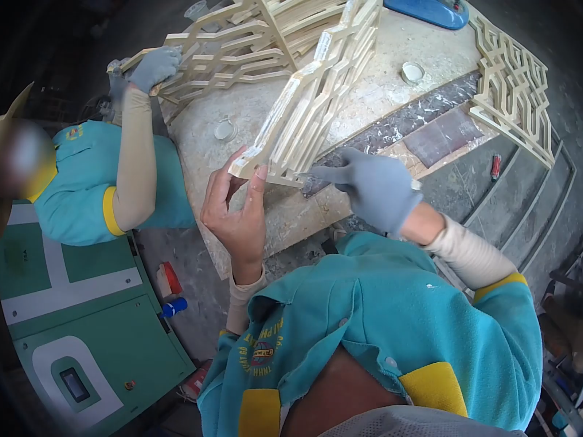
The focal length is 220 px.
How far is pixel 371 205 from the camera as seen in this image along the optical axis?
0.787ft

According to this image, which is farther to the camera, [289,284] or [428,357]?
[289,284]

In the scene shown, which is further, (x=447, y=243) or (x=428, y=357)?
(x=447, y=243)

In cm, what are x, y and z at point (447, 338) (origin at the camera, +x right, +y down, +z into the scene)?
(14.0, 11.1, 14.5)

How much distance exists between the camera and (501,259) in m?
0.21

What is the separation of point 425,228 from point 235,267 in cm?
24.4

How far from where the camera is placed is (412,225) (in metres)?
0.22

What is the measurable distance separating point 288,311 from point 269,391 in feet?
0.34

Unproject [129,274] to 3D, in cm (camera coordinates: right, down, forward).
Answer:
(-140.2, 46.3, 150.1)

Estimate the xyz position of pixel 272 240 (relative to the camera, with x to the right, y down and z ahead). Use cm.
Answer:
(-4.8, 5.6, 56.6)

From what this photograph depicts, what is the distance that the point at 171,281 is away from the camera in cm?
170.3

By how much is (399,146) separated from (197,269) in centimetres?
175.8

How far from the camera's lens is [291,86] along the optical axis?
0.744 feet

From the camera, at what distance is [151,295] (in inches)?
63.61

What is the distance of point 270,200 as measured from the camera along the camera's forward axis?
590 mm

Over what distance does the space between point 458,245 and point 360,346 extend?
171 millimetres

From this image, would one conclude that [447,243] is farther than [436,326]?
Yes

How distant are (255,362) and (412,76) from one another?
25.56 inches

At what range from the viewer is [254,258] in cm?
27.0

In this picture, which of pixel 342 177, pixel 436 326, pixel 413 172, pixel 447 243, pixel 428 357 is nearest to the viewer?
pixel 428 357

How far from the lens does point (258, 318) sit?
0.866ft

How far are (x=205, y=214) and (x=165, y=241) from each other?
191.7 cm

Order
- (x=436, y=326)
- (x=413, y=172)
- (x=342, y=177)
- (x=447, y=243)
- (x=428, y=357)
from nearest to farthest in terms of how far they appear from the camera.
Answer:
(x=428, y=357) < (x=436, y=326) < (x=447, y=243) < (x=342, y=177) < (x=413, y=172)
